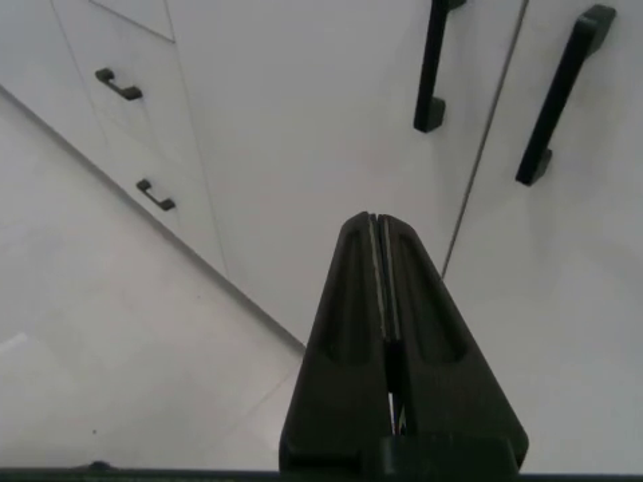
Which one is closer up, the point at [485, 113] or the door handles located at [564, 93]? The door handles located at [564, 93]
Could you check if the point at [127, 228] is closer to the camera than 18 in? No
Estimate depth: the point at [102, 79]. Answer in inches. About 28.3 in
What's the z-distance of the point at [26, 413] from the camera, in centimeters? About 79.6 cm
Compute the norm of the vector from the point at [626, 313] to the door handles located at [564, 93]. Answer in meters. About 0.163 m
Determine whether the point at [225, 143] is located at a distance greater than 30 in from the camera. No
